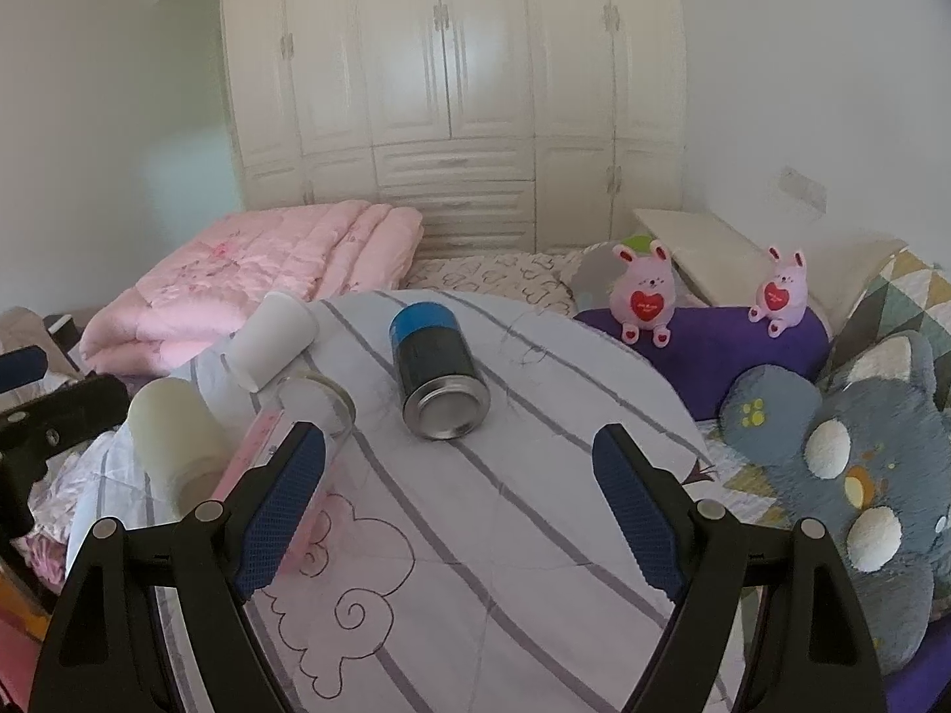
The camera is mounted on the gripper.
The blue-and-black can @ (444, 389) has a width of 6 cm.
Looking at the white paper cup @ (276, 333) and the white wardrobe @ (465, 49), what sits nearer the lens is the white paper cup.
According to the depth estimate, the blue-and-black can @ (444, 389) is 27 cm from the camera.
